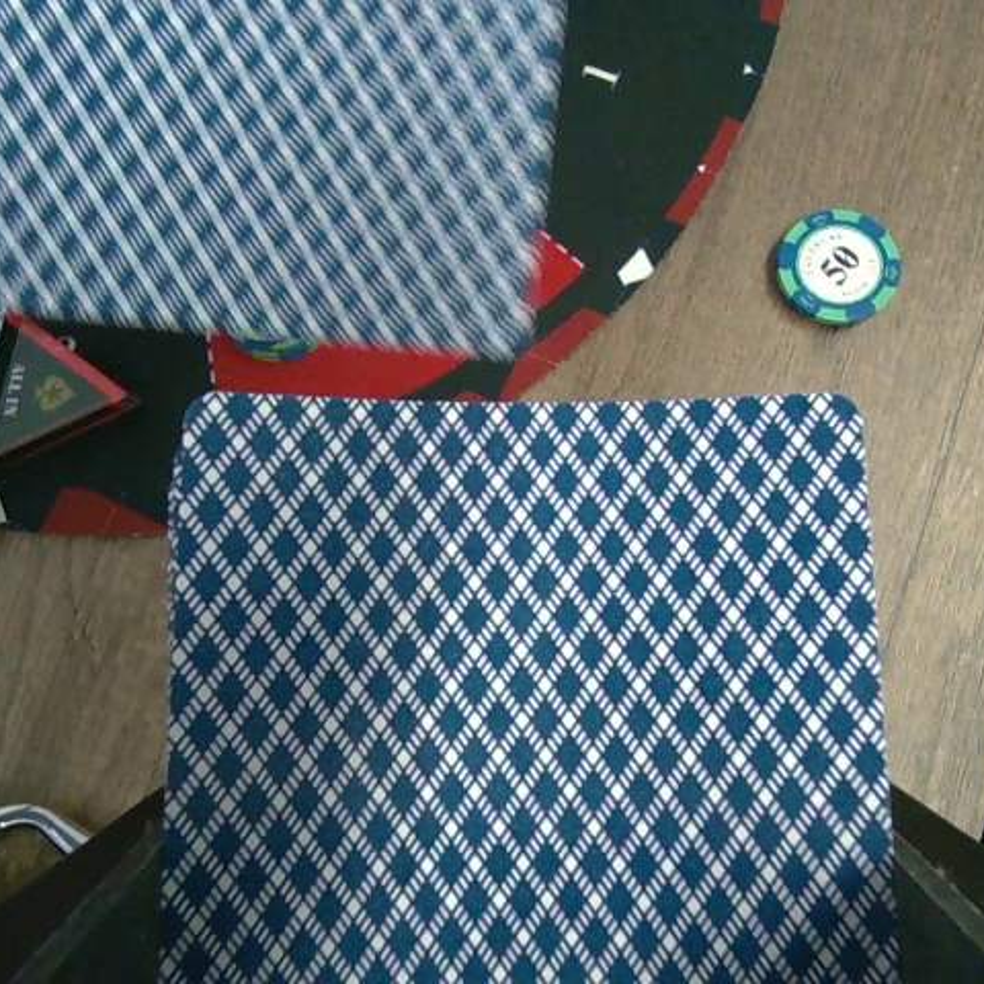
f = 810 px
**The chip @ [839, 261] — depth (metres)? Round it.**
0.26 m

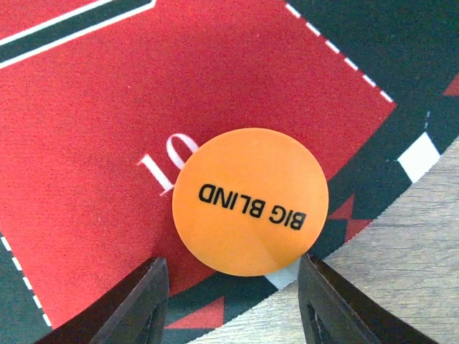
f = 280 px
**The orange disc @ [251, 196] — depth (metres)? Round it.**
0.08 m

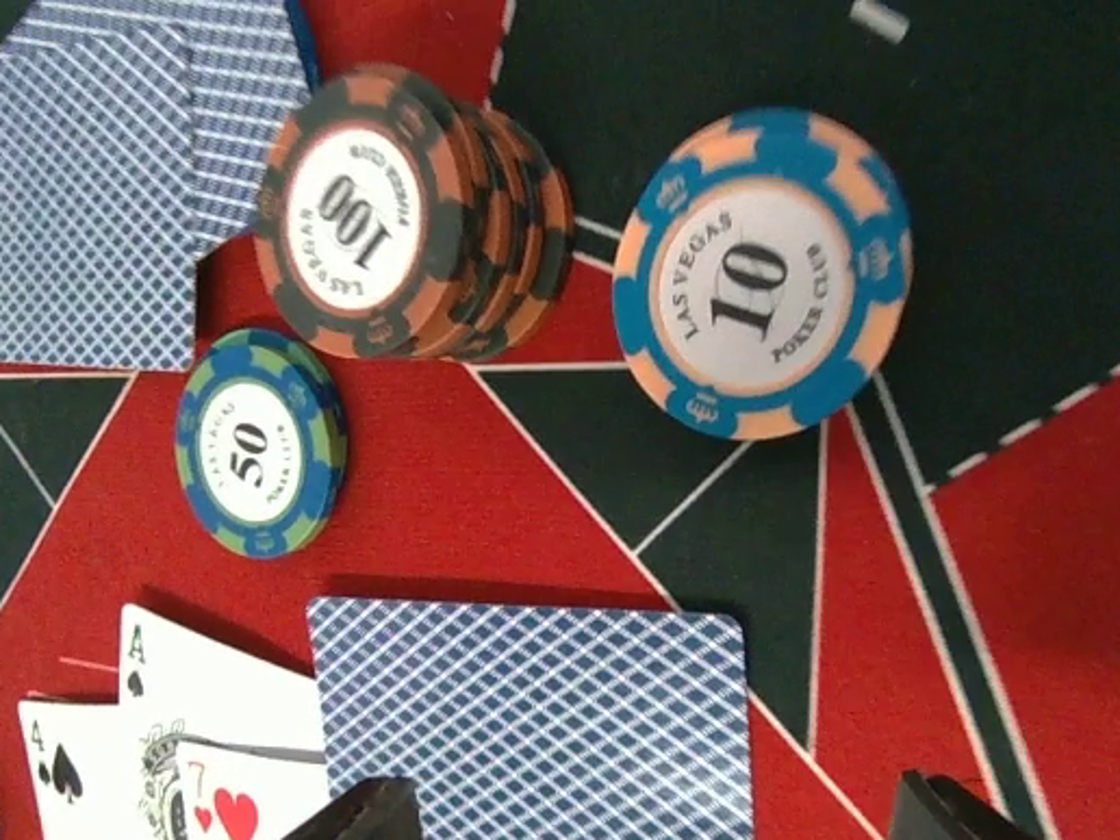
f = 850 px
**The chip @ [762, 259] — depth (metres)? Round it.**
0.11 m

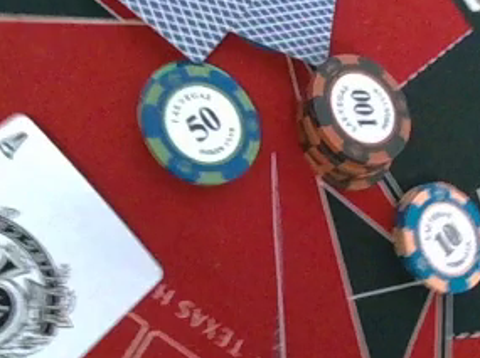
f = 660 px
**The card @ [0, 296] — depth (metres)? Round it.**
0.17 m

